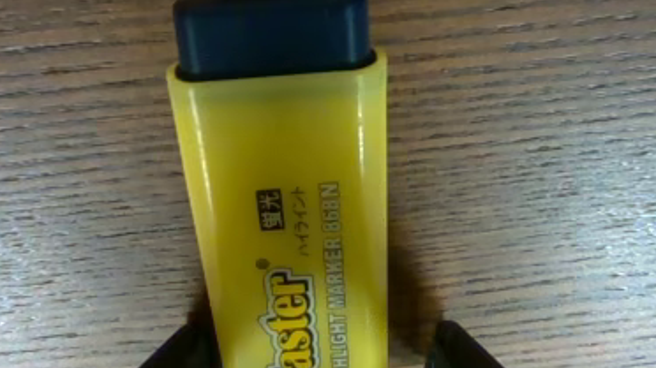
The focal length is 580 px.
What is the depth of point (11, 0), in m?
0.071
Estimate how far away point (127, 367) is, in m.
0.098
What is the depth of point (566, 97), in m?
0.080
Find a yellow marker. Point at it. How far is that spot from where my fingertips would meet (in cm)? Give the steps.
Where the fingertips would meet: at (318, 348), depth ~ 9.5 cm
Yellow marker: at (277, 80), depth ~ 6.4 cm
Forward = object depth - fingertip depth = 6.4 - 9.5 = -3.1 cm
Right of the fingertips ~ -0.4 cm
Down from the fingertips ~ -4.1 cm
Straight-line distance = sqrt(forward**2 + right**2 + down**2) = sqrt((-3.1)**2 + (-0.4)**2 + (-4.1)**2) = 5.2 cm
